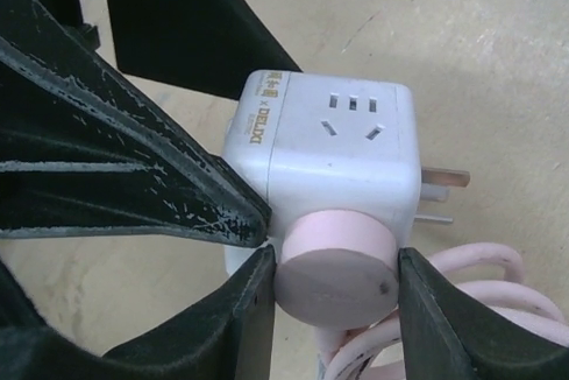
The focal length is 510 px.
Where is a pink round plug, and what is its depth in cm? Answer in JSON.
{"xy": [338, 261], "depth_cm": 13.2}
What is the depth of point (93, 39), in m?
0.187
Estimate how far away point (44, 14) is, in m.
0.105
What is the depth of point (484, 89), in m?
0.232
